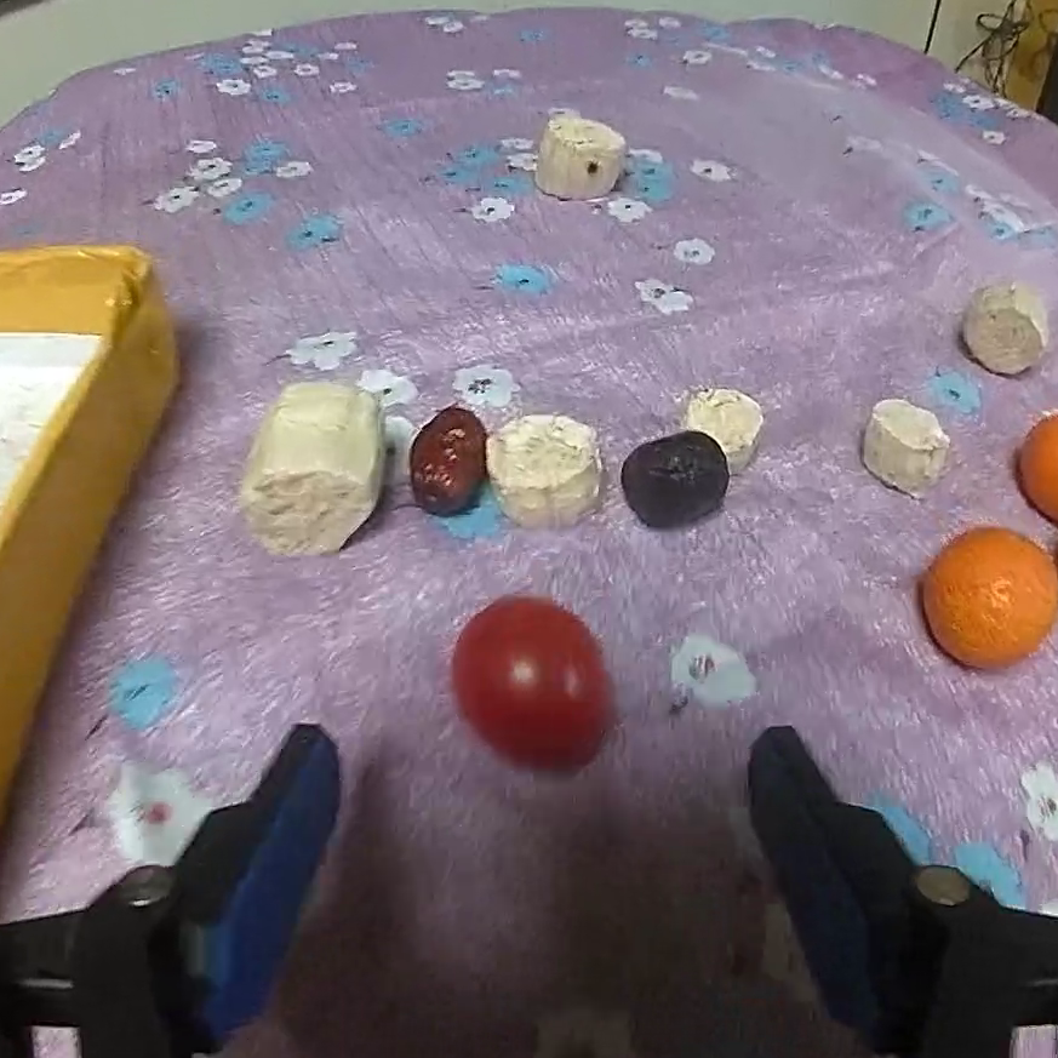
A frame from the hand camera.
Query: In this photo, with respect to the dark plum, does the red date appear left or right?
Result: left
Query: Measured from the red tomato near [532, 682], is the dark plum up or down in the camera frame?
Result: up
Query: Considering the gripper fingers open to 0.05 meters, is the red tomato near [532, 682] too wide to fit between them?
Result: no
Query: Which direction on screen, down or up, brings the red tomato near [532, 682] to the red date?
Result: up
